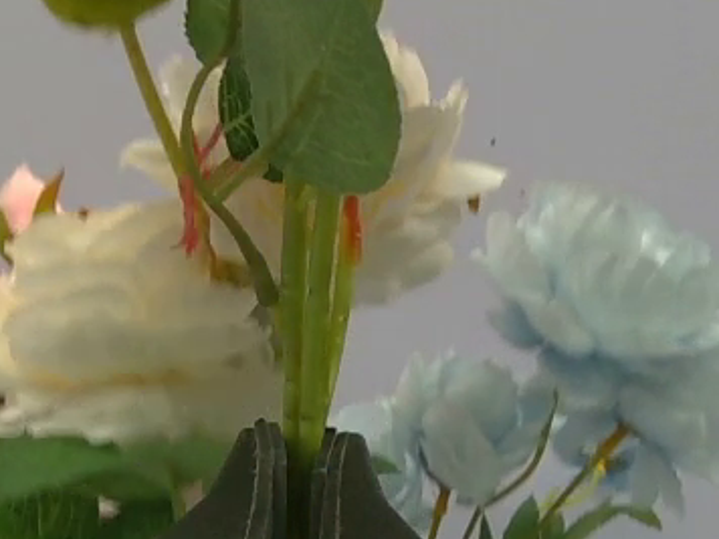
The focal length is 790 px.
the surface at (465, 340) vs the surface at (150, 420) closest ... the surface at (150, 420)
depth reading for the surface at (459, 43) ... 41.9 cm
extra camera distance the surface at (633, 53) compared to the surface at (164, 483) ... 28.1 cm
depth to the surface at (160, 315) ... 15.2 cm
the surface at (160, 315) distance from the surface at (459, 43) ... 30.8 cm
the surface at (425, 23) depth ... 41.7 cm
